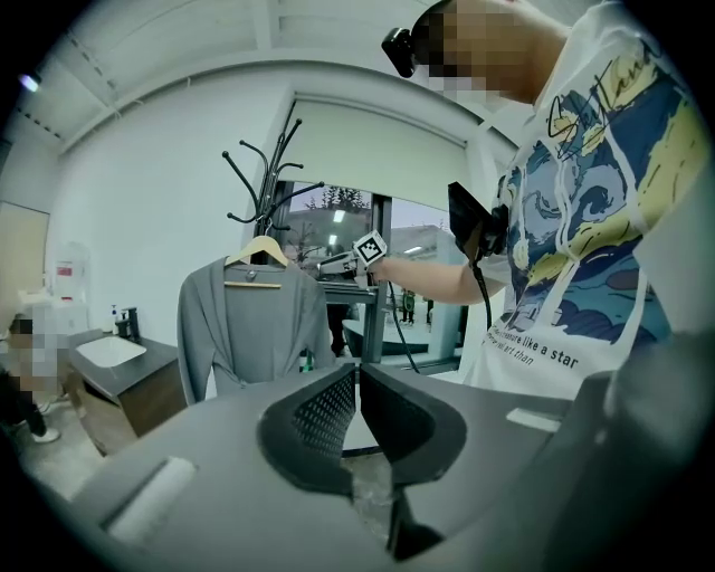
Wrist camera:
Query: Which is further off, point (x=358, y=198) or point (x=248, y=257)?
Result: Point (x=358, y=198) is further.
Query: Estimate, in the real 3D scene, the distance from the garment located at (x=251, y=325) to point (x=417, y=152). Report lengths in inches. Round it.
Result: That's roughly 57 inches.
Query: Work out how far the garment located at (x=251, y=325) is from the camera's viewpoint. Report lengths in inches. Round it.
Result: About 18 inches.
Query: What's the depth of point (x=459, y=369) in this frame? Report lengths in inches. Round it.
Result: 46 inches from the camera.
